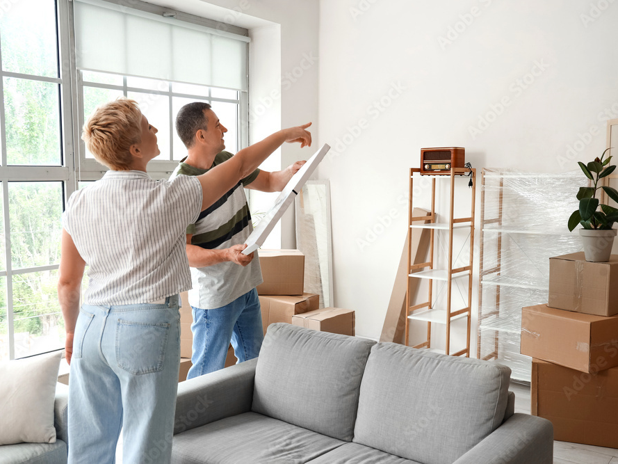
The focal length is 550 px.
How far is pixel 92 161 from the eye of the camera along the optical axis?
3412 mm

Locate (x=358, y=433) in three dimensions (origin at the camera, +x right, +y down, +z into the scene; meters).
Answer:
(0.18, 0.71, 1.94)

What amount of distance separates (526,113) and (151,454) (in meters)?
3.07

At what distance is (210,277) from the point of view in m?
2.07

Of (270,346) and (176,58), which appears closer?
(270,346)

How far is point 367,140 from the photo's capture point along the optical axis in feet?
14.0

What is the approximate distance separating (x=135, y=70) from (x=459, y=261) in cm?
253

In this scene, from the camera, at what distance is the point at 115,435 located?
142 cm

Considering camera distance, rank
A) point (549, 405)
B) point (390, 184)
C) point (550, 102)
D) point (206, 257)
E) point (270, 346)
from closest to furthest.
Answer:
point (206, 257) < point (270, 346) < point (549, 405) < point (550, 102) < point (390, 184)

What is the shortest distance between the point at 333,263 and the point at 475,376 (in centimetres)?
283

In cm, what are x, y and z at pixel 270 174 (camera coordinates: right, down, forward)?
(-17, -25, 236)

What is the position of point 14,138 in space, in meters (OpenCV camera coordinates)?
(-1.62, -0.51, 3.03)

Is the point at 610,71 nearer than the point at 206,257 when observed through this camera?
No

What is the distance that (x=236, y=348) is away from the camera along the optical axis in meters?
2.39

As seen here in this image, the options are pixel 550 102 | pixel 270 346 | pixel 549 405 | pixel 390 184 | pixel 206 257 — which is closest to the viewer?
pixel 206 257

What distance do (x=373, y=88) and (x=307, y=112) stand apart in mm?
590

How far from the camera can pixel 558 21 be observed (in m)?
3.33

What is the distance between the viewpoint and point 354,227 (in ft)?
14.4

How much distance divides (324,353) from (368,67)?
277cm

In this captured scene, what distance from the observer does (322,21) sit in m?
4.48

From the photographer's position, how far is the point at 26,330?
3.16 metres

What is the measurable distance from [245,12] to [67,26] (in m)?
1.23

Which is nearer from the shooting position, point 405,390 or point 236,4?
point 405,390
